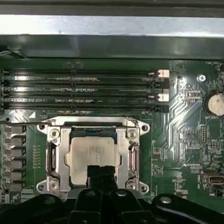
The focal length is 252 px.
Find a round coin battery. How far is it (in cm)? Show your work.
Position in the image: (216, 104)
Edge pixels: (212, 114), (223, 93)
Span in the image = sqrt((223 - 212)**2 + (114 - 93)**2) = 24 px
True span ~ 2.2 cm
Distance from the camera = focal length * true span / span in the image = 252 * 2.2 / 24 = 23.1 cm
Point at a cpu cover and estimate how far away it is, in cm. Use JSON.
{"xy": [54, 156], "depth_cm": 22.4}
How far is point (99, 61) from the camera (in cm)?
22.2
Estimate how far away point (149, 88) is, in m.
0.226
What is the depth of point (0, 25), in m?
0.083
